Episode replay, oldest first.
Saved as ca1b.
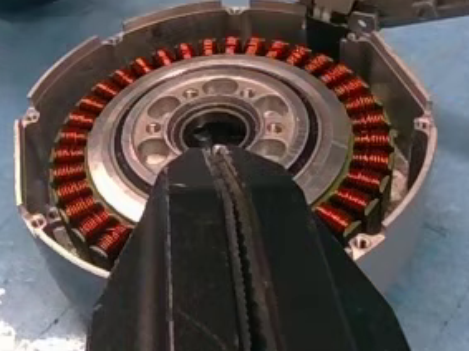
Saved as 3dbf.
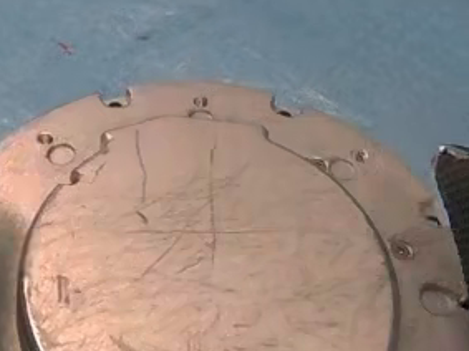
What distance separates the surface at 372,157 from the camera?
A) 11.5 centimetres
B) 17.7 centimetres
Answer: A
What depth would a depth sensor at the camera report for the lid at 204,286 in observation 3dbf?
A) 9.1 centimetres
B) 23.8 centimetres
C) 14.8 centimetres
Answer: A
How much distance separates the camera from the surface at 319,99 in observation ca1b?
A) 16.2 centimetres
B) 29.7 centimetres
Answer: A
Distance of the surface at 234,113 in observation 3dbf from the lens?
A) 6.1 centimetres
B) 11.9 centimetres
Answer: B
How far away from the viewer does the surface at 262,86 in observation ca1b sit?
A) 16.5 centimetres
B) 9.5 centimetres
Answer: A
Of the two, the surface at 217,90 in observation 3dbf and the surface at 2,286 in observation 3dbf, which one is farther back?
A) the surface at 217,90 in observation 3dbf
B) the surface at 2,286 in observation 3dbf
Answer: A
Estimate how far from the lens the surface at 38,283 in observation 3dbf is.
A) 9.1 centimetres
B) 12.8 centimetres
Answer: A
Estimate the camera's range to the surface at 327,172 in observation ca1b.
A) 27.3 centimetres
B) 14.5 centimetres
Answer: B
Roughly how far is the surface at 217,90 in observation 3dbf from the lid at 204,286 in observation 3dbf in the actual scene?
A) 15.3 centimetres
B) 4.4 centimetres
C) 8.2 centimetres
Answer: B
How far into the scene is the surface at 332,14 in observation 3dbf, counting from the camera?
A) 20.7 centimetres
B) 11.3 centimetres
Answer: A
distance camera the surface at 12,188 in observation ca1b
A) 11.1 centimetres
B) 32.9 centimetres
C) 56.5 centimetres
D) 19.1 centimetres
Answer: D
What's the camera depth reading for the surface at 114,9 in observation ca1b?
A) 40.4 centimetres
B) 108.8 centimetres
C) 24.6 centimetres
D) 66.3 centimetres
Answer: C
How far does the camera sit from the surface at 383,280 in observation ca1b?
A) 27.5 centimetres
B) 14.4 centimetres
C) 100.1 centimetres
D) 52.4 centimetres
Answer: B
